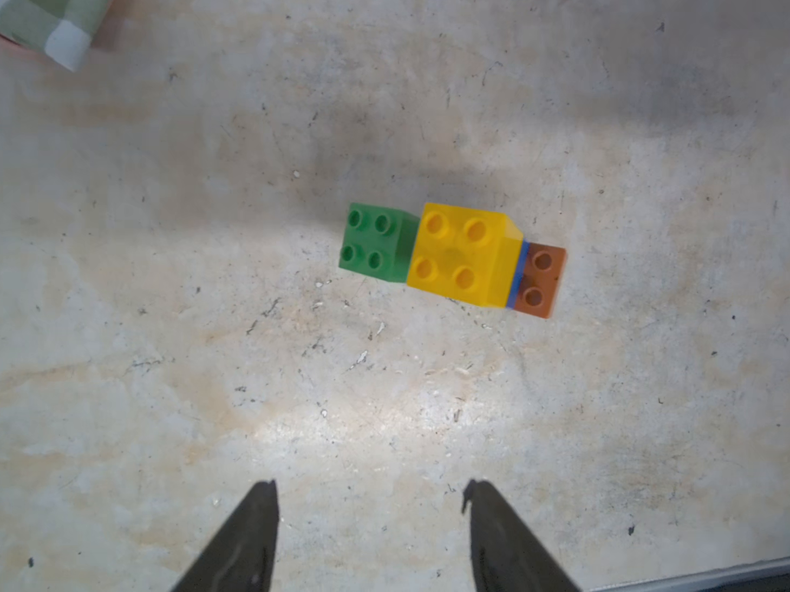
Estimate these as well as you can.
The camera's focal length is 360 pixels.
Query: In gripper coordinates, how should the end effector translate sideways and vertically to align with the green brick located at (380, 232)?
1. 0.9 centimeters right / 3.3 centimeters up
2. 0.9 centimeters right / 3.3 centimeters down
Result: 1. 0.9 centimeters right / 3.3 centimeters up
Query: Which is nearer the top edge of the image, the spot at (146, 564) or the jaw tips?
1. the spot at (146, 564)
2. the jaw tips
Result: 2. the jaw tips
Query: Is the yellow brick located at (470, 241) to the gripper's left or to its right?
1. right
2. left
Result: 1. right
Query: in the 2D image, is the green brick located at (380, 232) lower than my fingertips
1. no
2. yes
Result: 1. no
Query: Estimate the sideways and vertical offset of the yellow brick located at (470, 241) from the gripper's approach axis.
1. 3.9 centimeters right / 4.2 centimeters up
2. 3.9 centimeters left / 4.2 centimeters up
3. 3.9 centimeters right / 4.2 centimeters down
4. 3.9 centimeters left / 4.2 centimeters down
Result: 1. 3.9 centimeters right / 4.2 centimeters up
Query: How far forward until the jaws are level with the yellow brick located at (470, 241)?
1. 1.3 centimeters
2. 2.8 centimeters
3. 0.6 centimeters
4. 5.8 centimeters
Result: 4. 5.8 centimeters
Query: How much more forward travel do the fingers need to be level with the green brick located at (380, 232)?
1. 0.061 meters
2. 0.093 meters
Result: 2. 0.093 meters
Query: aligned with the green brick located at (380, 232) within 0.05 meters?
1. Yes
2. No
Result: 1. Yes
